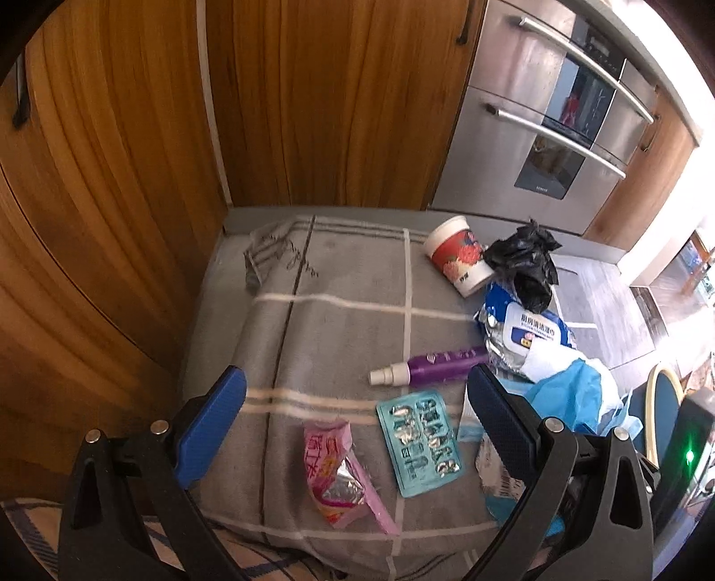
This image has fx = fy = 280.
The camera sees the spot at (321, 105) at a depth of 406 millimeters.
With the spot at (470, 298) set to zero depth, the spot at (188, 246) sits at 73 millimeters.
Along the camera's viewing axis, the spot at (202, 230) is 451 millimeters out.
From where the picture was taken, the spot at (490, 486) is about 196 millimeters away.
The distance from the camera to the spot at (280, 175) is 531 millimeters.
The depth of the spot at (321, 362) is 266 millimeters.
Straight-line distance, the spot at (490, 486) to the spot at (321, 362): 219 millimeters.
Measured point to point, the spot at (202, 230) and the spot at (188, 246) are 63 millimeters apart.
